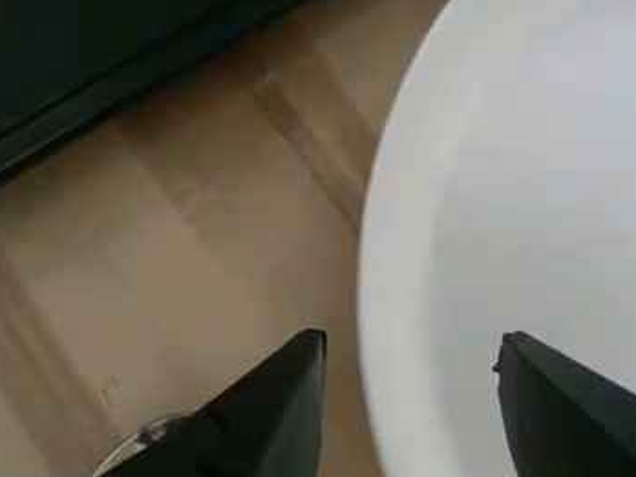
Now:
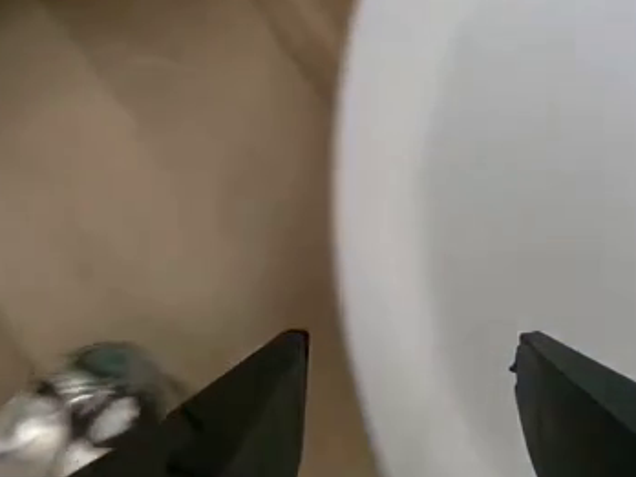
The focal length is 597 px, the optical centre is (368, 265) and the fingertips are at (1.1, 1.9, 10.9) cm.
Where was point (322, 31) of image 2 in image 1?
[348, 172]
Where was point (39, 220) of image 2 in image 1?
[124, 313]
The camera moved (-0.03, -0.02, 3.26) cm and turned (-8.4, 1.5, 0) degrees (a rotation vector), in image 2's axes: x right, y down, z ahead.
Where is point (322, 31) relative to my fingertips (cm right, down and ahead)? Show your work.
Same point in image 1: (348, 172)
Lens distortion: small
Corrected for the turn = (348, 172) rotated by (8.4, -1.5, 0) degrees = (331, 79)
Shift in y = 79 − 31 = 48 px
Pixels from centre = 79 − 265 = -186 px
Depth = (focal length × move down − pixels from centre × move ahead) / shift = (597 × (-0.02) − (-186) × 3.26) / 48 = (-11.94 − (-606.36)) / 48 = 594.42 / 48 = 12.4 cm
Right of the camera = (x − centre x) × depth / focal length = (322 − 368) × 12.4 / 597 = -1.0 cm
Down from the camera = (y − centre y) × depth / focal length = (31 − 265) × 12.4 / 597 = -4.9 cm
Offset = (right, down, depth) − fingertips = (-1.0, -4.9, 12.4) − (1.1, 1.9, 10.9) = (-2.1, -6.8, 1.5) cm
Between the fingers? no
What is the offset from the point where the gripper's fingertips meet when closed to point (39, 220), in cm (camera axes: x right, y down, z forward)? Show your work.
Same point in image 1: (124, 313)
Lens distortion: small
Corrected for the turn = (124, 313) rotated by (8.4, -1.5, 0) degrees = (106, 225)
Shift in x = 106 − 39 = 67 px
Pixels from centre = 106 − 368 = -262 px
Depth = (focal length × move right − pixels from centre × move ahead) / shift = (597 × (-0.03) − (-262) × 3.26) / 67 = (-17.91 − (-854.12)) / 67 = 836.21 / 67 = 12.5 cm
Right of the camera = (x − centre x) × depth / focal length = (39 − 368) × 12.5 / 597 = -6.9 cm
Down from the camera = (y − centre y) × depth / focal length = (220 − 265) × 12.5 / 597 = -0.9 cm
Offset = (right, down, depth) − fingertips = (-6.9, -0.9, 12.5) − (1.1, 1.9, 10.9) = (-8.0, -2.8, 1.6) cm
Between the fingers? no
